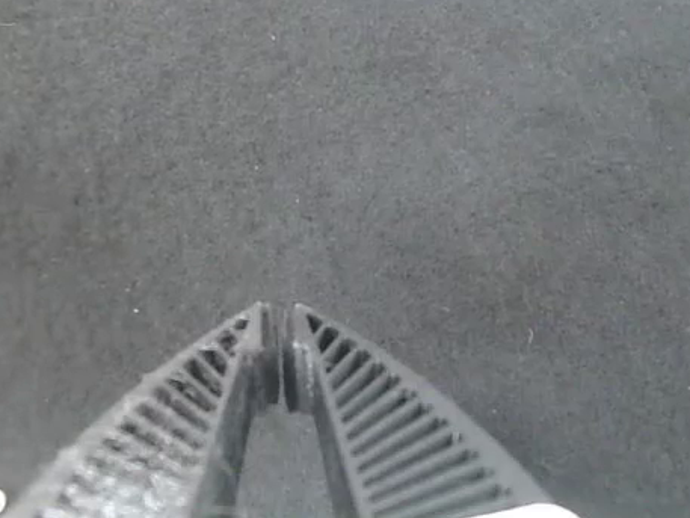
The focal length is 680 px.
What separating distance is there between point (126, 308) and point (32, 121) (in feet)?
0.209

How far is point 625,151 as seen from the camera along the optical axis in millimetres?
185

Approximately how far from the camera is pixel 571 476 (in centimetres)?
15.9

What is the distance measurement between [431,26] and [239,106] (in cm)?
6.1

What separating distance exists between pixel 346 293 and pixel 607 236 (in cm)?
7.0

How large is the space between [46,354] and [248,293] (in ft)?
0.171

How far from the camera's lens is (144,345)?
0.172 m

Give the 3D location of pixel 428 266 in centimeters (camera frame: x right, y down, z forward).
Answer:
(2.2, 0.2, 17.6)

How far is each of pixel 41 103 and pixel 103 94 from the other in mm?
18

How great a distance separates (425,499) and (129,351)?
0.350 feet

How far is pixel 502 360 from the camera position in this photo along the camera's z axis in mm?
168

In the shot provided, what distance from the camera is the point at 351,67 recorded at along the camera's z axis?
0.195 metres

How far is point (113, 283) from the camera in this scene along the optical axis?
6.99 inches

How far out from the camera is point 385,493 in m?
0.089

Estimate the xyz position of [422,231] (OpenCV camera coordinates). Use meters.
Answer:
(0.020, -0.007, 0.179)

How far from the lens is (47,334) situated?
17.4 cm

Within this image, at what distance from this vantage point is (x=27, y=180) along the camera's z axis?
188 millimetres

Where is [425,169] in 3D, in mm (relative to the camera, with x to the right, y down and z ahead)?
(22, -24, 184)
